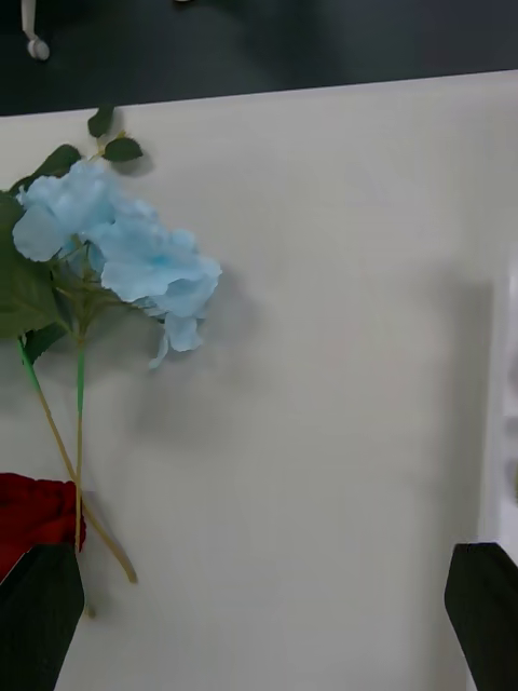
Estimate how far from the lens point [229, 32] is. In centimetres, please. 126.0
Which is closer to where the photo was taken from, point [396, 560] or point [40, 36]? point [396, 560]
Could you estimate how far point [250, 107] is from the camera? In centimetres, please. 33.8
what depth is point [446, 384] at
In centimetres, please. 26.0
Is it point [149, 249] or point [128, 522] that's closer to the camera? point [149, 249]
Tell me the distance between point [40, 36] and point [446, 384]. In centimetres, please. 191.0
